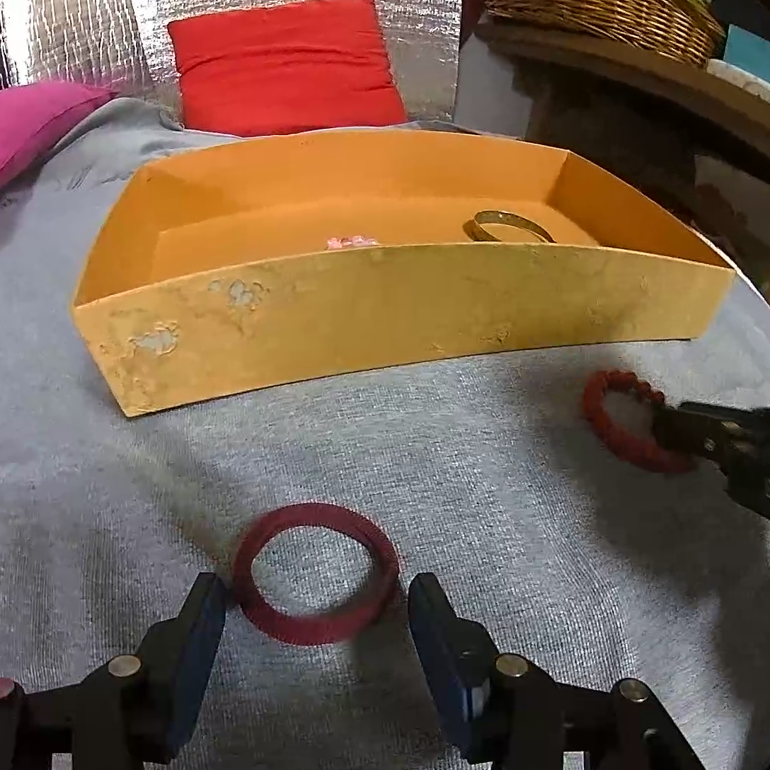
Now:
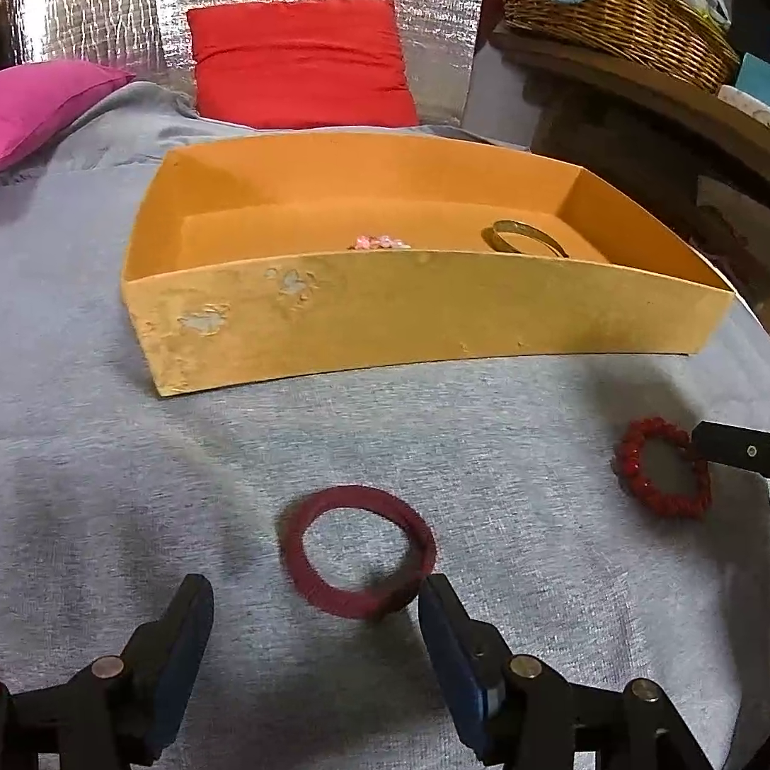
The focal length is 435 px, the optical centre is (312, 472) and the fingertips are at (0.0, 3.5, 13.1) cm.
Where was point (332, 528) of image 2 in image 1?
[289, 548]
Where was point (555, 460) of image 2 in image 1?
[538, 464]
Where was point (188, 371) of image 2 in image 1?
[150, 391]
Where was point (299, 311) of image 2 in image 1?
[253, 322]
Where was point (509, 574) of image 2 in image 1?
[483, 593]
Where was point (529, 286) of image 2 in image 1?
[506, 276]
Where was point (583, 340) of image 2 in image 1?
[570, 330]
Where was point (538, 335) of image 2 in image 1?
[520, 329]
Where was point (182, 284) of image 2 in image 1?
[128, 305]
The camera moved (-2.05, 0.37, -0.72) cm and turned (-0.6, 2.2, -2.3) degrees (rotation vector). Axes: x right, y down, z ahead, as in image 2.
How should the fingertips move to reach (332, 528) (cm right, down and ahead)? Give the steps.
Match in image 1: (289, 548)
Lens distortion: small
Corrected for the turn = (289, 548) rotated by (0.6, -2.2, 2.3) degrees = (269, 542)
Parallax in x = 269 - 332 = -63 px
Pixels from centre = 269 - 312 = -43 px
Depth = (focal length · move right - pixels from centre · move ahead) / parallax = (435 · (-2.05) - (-43) · (-0.72)) / (-63) = (-891.75 - 30.96) / (-63) = -922.71 / (-63) = 14.6 cm
Right of the camera = (x - centre x) · depth / focal length = (332 - 312) · 14.6 / 435 = 0.7 cm
Down from the camera = (y - centre y) · depth / focal length = (528 - 472) · 14.6 / 435 = 1.9 cm
Offset = (right, down, depth) - fingertips = (0.7, 1.9, 14.6) - (0.0, 3.5, 13.1) = (0.7, -1.6, 1.5) cm
Between the fingers? no
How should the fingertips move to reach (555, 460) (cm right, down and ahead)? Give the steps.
Match in image 1: (538, 464)
Lens distortion: too large to triangulate
Estimated depth ≈ 16.3 cm
Right of the camera ≈ 10.2 cm
Down from the camera ≈ -0.5 cm
Offset = (right, down, depth) - fingertips = (10.2, -0.5, 16.3) - (0.0, 3.5, 13.1) = (10.2, -4.0, 3.2) cm
Between the fingers? no
